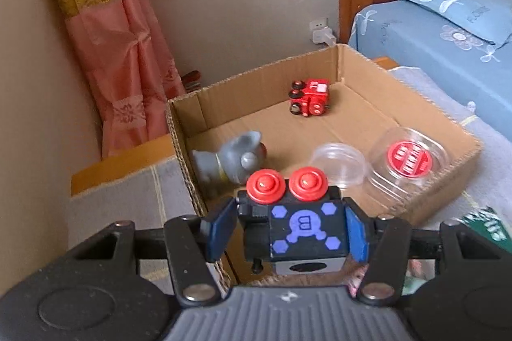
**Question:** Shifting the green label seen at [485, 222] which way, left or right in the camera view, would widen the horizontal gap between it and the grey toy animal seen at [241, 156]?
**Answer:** right

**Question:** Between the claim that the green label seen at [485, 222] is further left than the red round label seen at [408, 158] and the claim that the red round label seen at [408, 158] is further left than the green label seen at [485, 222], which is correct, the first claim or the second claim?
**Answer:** the second claim

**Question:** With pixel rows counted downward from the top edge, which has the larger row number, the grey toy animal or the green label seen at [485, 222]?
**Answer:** the green label

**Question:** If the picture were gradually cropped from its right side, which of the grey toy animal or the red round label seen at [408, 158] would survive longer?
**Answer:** the grey toy animal

